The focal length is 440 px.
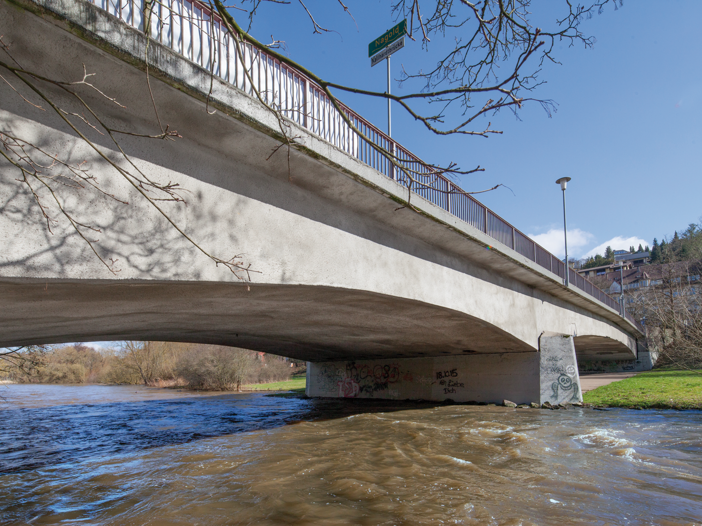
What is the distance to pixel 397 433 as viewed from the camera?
10059 millimetres

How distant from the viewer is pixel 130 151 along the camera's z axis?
4.46m

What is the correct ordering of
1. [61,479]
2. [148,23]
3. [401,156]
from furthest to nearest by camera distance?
[401,156] > [61,479] > [148,23]

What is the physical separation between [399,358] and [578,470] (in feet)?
41.5

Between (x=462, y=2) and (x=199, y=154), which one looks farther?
(x=199, y=154)

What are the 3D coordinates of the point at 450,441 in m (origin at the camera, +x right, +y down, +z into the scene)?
(1.98, 3.59, 8.79)

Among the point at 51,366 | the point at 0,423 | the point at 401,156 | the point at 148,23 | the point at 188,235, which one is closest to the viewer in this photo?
the point at 148,23

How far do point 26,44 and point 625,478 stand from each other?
27.4 ft

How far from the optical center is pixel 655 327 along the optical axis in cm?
3789

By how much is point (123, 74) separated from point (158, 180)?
1.06m

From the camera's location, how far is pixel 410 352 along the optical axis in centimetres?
1740

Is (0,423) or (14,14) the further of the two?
(0,423)

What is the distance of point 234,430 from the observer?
11.3 m

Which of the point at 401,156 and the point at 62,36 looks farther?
the point at 401,156

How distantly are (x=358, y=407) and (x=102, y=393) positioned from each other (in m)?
19.9

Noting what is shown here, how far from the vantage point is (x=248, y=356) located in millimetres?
30135

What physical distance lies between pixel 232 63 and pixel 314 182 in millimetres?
1957

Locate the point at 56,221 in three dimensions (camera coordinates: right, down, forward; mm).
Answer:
(-2590, -365, 3797)

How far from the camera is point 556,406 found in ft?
45.9

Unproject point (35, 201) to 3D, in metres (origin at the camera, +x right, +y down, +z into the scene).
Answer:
(-2.72, -0.53, 3.72)

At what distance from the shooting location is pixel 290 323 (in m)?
11.1

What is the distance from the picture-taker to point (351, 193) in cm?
717

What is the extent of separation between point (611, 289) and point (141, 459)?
269 ft
